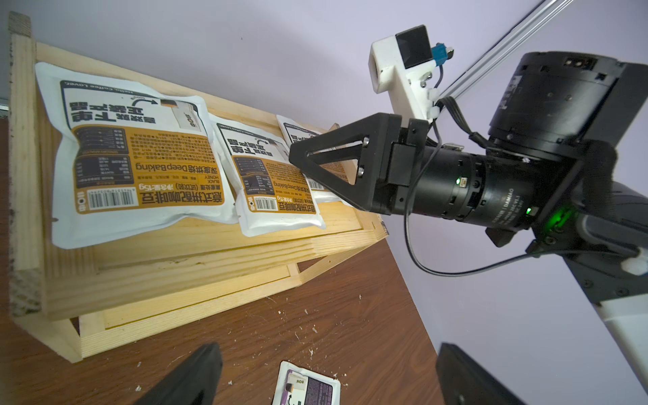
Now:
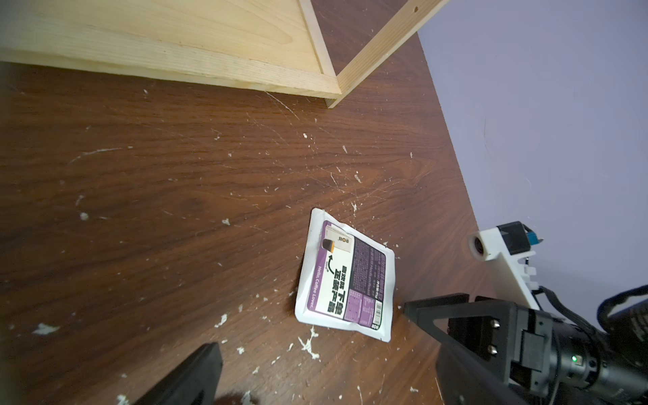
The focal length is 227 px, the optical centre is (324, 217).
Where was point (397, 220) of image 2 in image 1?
[346, 354]
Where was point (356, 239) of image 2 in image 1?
[309, 378]
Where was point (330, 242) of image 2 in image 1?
[291, 384]
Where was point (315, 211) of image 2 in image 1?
[282, 363]
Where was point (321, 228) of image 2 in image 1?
[285, 375]
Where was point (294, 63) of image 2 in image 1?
[272, 276]
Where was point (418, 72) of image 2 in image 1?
hidden
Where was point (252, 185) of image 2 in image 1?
[245, 355]
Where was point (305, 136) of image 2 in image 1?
[279, 311]
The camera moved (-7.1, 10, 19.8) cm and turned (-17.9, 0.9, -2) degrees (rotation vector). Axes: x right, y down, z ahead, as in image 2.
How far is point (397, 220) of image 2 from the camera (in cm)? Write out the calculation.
In image 1: (346, 354)
Lens distortion: small, but non-square pixels can throw off triangulation
Depth by eye ≈ 31.1 cm
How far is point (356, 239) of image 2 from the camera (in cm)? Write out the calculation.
In image 1: (309, 378)
Lens distortion: small, but non-square pixels can throw off triangulation
Depth by eye ≈ 23.9 cm
